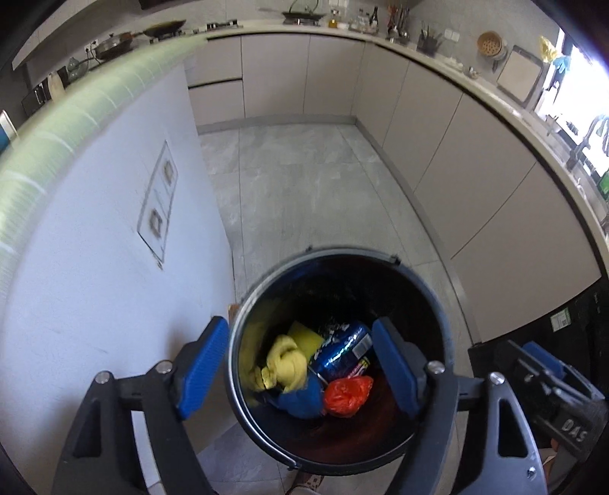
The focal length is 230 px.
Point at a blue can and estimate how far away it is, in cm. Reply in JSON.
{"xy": [343, 348], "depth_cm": 34.2}
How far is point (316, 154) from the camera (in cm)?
141.6
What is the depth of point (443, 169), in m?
0.888
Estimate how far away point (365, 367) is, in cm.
35.9
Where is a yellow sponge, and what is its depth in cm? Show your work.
Location: (305, 337)
Opposite edges: (287, 332), (316, 351)
Apparent size = √((316 − 287)² + (351 − 332)²) = 35 px
Real size ≈ 5.8 cm
Distance from the camera = focal length × real size / apparent size = 230 × 5.8 / 35 = 38.1 cm
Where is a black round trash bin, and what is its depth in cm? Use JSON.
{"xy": [435, 307], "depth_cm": 23.0}
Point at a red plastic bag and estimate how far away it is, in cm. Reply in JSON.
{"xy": [347, 396], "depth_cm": 29.6}
